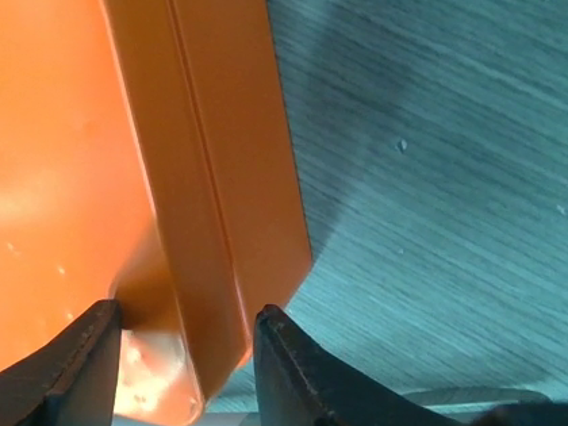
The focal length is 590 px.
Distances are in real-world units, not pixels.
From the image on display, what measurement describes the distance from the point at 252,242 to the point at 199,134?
0.038 meters

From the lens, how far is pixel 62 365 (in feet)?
0.303

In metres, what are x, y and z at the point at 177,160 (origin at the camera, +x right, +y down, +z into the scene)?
(-0.024, -0.012, 0.131)

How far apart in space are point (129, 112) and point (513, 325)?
13.6cm

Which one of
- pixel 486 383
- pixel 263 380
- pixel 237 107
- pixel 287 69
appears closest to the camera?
pixel 263 380

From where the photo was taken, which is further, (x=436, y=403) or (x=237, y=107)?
(x=436, y=403)

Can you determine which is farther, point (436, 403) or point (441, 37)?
point (436, 403)

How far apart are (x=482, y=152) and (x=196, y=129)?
0.081 m

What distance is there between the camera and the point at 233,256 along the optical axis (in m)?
0.153

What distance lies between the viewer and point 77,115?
123mm

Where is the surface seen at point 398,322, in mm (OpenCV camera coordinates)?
(38, 37, 204)

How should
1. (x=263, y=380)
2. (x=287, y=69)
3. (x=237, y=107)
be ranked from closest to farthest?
(x=263, y=380) < (x=237, y=107) < (x=287, y=69)

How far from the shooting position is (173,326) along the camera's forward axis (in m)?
0.137

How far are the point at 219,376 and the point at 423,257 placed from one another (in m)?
0.077

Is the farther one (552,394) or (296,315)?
(296,315)

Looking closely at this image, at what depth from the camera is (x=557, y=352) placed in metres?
0.188

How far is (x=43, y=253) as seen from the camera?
145 millimetres

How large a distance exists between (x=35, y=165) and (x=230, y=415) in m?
0.150

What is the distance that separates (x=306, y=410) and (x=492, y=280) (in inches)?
4.72

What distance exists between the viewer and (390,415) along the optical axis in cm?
7.8

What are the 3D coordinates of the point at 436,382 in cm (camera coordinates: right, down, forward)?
(5.2, 5.9, 20.9)

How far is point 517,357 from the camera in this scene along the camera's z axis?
19.4 cm

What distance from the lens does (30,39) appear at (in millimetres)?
119
